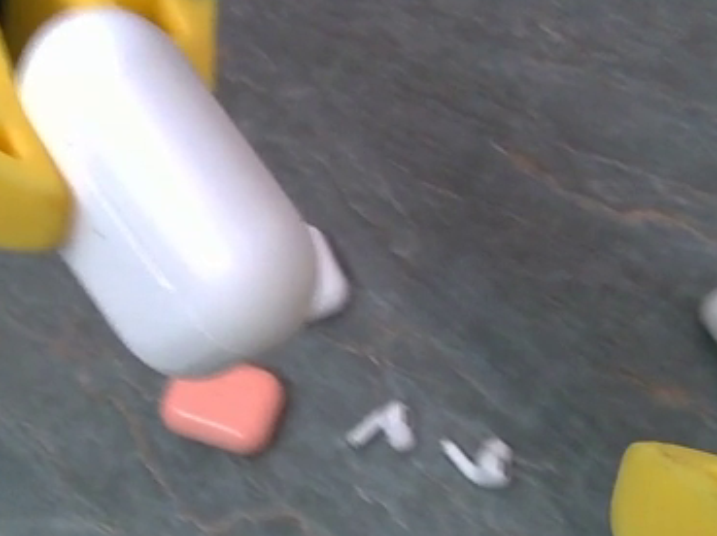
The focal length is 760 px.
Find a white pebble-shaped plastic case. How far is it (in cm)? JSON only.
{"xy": [189, 247], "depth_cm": 10.7}
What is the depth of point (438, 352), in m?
0.408
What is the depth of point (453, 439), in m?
0.378
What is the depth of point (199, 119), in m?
0.113
